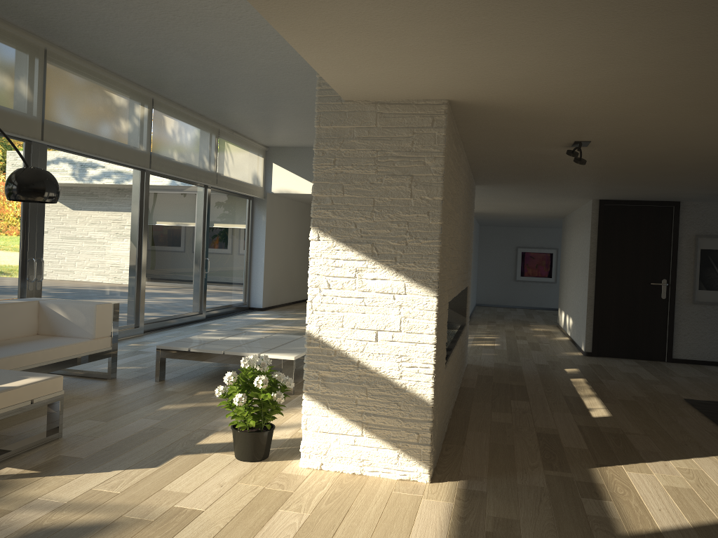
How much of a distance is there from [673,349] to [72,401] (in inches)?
260

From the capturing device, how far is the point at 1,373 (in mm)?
3582

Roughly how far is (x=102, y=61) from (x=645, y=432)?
6151 millimetres

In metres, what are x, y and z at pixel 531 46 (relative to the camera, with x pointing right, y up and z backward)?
(0.64, 0.80, -2.31)

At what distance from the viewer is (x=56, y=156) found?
6241 millimetres

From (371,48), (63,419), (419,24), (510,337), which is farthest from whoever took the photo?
(510,337)

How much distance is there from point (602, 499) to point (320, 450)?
1.43 metres

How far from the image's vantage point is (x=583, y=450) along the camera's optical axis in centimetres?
383

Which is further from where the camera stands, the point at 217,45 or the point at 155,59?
the point at 155,59

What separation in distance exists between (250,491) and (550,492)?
1.49m

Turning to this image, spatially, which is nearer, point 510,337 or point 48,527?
point 48,527

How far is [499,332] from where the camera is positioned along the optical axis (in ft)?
32.3

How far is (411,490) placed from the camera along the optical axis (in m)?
3.06

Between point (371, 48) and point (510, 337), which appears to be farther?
point (510, 337)

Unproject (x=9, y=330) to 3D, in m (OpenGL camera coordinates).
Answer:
(-2.70, -0.54, -4.80)

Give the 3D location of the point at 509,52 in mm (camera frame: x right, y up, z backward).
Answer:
(576, 801, -2382)

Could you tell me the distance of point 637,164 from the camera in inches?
194

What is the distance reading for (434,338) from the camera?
10.3 feet

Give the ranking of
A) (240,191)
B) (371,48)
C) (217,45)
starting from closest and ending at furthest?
(371,48), (217,45), (240,191)

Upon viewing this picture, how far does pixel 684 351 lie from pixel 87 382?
6.60m

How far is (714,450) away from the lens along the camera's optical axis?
3.96 m

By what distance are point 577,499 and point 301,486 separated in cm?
135

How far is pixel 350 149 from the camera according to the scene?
324 cm
